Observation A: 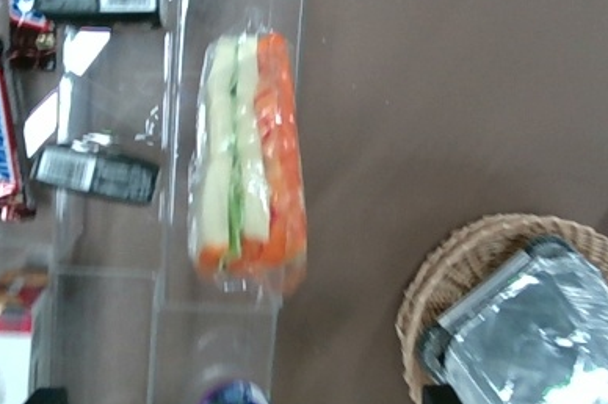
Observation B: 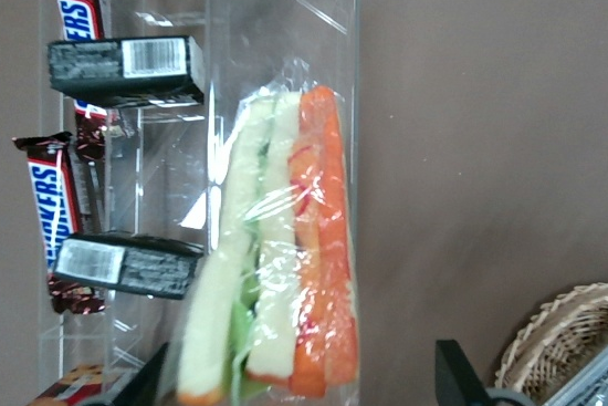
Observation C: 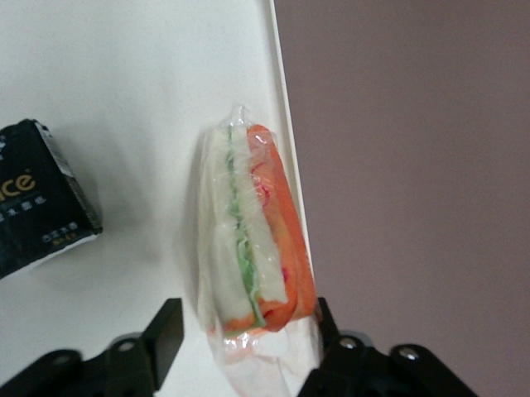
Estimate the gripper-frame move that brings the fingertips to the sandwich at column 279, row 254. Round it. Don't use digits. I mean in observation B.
Left one centimetre, up four centimetres, back one centimetre.
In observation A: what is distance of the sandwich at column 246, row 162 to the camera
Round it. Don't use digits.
Thirty centimetres.
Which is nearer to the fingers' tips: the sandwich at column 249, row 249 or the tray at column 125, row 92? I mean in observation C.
The sandwich.
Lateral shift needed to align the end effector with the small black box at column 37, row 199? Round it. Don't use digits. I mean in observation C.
Left twelve centimetres.
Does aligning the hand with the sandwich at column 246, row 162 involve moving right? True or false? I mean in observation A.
False.
